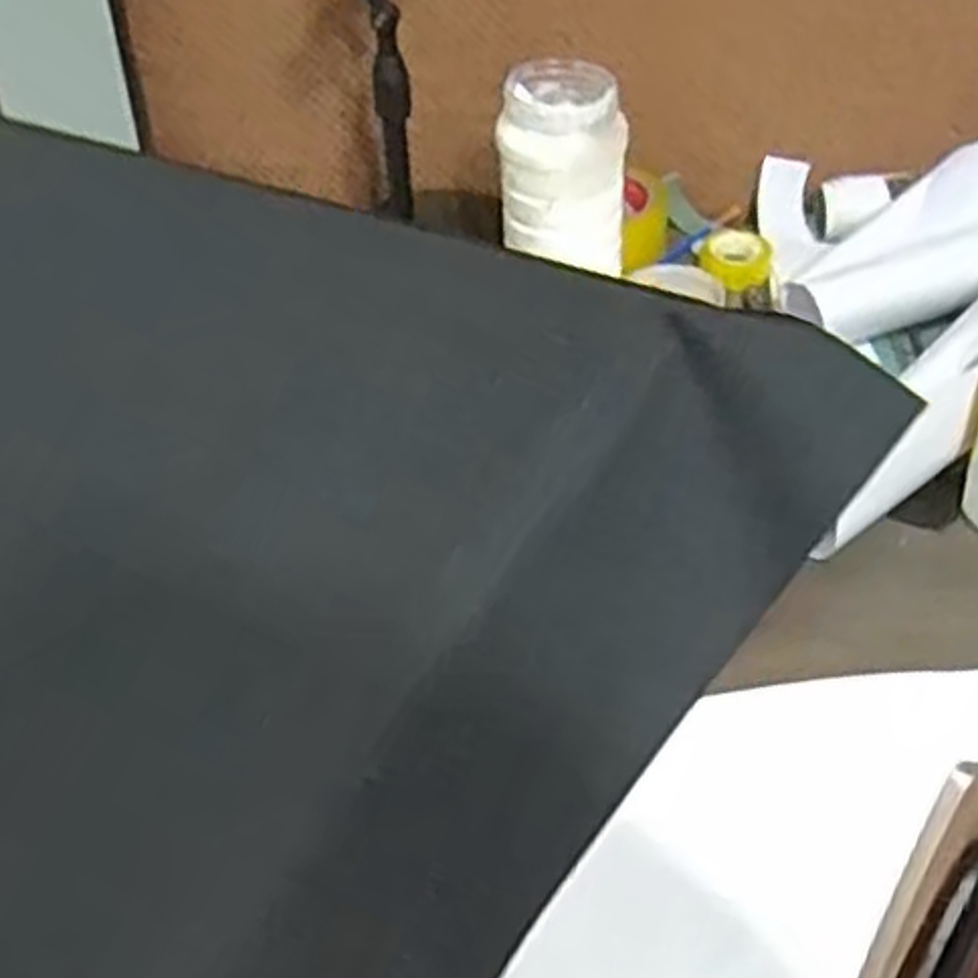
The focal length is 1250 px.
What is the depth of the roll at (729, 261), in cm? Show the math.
Endpoints: (697, 260), (771, 260)
Actual span ≈ 5.5 cm
Span in the image = 771 − 697 = 74 px
Depth = focal length × actual span / span in the image = 1250 × 5.5 / 74 = 92.9 cm
